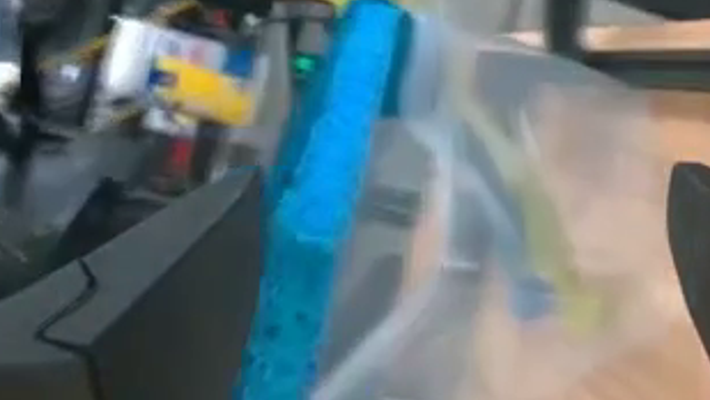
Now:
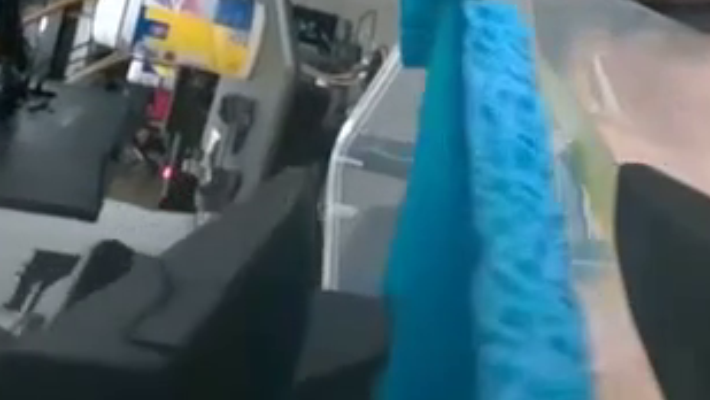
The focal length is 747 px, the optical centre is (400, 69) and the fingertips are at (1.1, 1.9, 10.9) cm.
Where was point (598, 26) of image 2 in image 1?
[530, 81]
